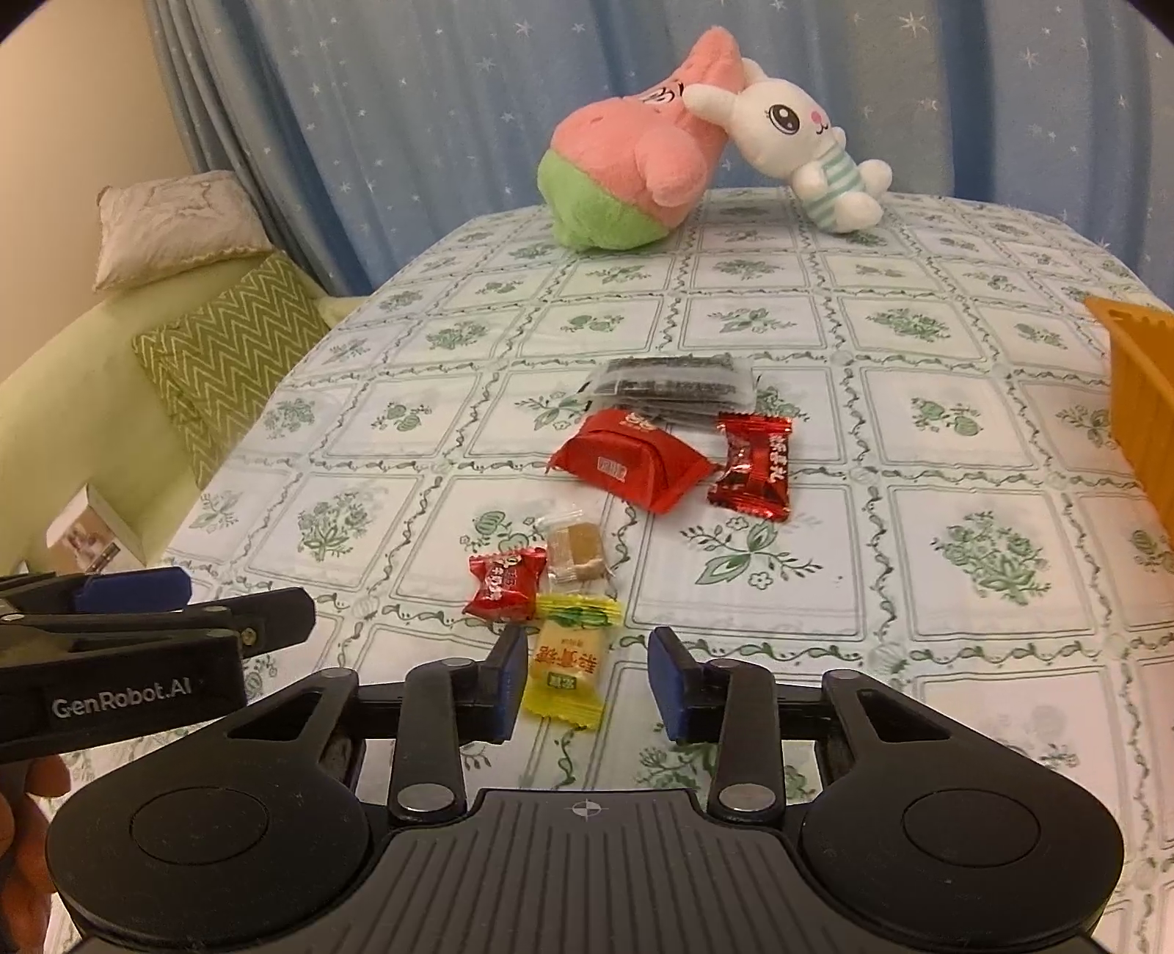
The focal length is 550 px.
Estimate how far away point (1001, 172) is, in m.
0.46
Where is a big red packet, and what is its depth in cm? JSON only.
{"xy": [635, 467], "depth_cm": 22.0}
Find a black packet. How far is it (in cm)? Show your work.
Pixel: (676, 382)
Endpoints: (579, 395), (755, 390)
Span in the image = sqrt((755 - 579)^2 + (395 - 390)^2) = 176 px
Actual span ≈ 8.4 cm
Depth = focal length * actual span / span in the image = 550 * 8.4 / 176 = 26.2 cm
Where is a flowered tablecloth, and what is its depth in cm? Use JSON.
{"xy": [808, 338], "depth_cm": 28.7}
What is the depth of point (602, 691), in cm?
17.3
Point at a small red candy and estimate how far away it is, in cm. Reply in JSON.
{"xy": [505, 584], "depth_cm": 19.4}
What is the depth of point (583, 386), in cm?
27.0
